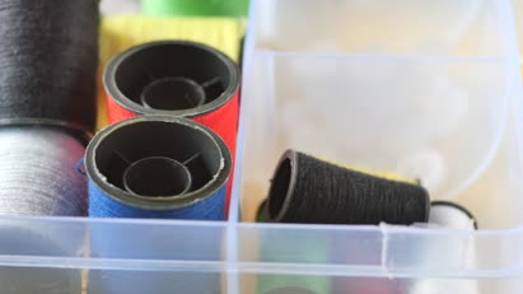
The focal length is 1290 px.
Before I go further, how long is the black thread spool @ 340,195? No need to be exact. Best guess, 3cm.
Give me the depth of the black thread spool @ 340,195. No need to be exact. Depth: 24cm.
